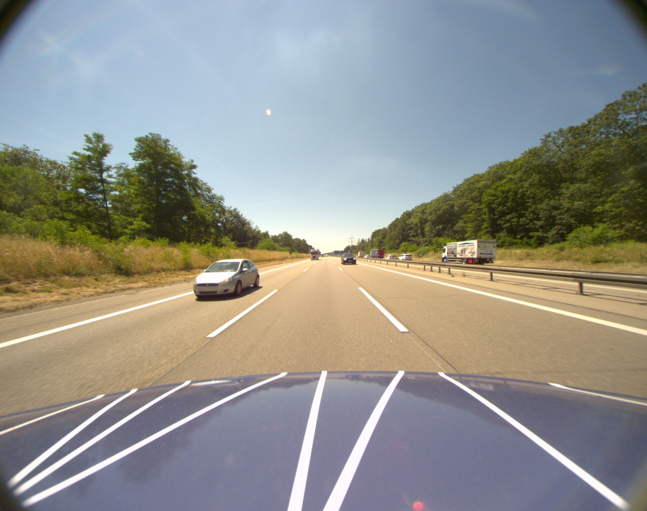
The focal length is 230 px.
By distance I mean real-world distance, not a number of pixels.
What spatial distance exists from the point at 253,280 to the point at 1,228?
23114 mm

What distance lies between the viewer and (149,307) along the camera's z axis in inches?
326

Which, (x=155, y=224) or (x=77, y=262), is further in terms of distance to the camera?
(x=155, y=224)

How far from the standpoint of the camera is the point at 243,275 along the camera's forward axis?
966cm

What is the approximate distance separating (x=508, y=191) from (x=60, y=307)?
6683 centimetres

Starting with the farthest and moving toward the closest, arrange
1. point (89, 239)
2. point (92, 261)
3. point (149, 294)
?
point (89, 239), point (92, 261), point (149, 294)

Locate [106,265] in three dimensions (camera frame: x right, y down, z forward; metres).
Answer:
(-12.65, 0.45, 13.18)

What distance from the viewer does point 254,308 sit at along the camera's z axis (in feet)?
23.8

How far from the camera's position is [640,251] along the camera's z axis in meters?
21.9

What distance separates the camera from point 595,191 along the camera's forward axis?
37.7m

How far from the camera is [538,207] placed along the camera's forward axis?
4737 cm

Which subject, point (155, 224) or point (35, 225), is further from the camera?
point (155, 224)

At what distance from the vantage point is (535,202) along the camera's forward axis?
45883 mm

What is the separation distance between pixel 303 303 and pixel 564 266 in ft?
112

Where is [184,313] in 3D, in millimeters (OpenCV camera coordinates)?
(-4383, 1711, 7076)

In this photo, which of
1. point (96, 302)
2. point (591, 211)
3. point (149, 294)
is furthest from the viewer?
point (591, 211)

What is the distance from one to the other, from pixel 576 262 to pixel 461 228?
2005 inches

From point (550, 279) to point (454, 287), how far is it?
3121mm

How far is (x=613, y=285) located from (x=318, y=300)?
8567 mm

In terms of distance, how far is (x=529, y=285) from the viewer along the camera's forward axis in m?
10.4

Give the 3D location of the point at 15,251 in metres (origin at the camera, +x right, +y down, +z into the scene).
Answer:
(-13.27, -0.28, 9.74)

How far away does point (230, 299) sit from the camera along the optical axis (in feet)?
30.1

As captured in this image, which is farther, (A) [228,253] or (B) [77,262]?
(A) [228,253]
